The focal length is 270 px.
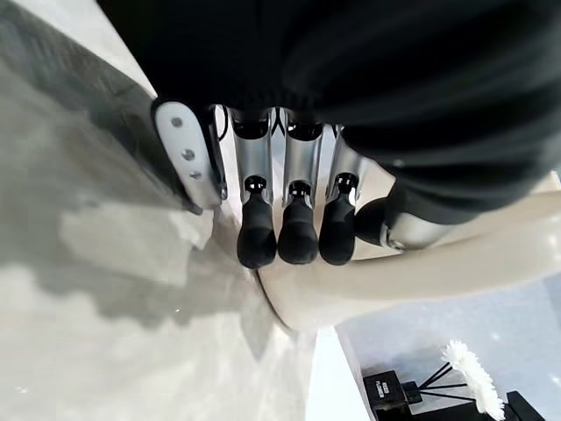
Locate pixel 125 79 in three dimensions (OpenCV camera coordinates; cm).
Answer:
(-7.0, -6.4, 11.7)

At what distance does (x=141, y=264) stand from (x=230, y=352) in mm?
48

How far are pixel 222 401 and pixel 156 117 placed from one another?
0.094 m

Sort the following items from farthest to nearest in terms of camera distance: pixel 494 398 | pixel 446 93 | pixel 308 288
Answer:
pixel 494 398 > pixel 308 288 > pixel 446 93

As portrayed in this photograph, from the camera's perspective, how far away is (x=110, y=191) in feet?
0.271

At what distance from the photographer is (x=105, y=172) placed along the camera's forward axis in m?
0.084

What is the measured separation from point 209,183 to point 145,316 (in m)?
0.057

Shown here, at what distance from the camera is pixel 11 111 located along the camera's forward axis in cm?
6.5

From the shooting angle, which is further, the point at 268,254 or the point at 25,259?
the point at 268,254

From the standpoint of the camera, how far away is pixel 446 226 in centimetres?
8.9

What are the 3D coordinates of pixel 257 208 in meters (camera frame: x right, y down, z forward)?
(-0.014, -0.009, 0.130)

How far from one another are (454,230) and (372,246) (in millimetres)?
41

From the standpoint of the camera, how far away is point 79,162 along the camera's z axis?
0.077 metres

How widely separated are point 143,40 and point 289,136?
7.0cm

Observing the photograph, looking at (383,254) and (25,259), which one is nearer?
(25,259)

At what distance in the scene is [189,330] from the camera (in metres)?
0.088

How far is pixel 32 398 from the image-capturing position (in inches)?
1.81

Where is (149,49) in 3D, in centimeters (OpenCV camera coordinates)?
(-3.4, -4.4, 6.6)

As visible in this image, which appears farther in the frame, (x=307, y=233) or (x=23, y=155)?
(x=307, y=233)

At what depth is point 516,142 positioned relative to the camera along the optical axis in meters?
0.049

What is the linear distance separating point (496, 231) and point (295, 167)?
0.088 metres

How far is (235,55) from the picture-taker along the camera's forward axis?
0.062m

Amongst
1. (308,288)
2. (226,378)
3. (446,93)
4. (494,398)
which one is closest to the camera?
(446,93)
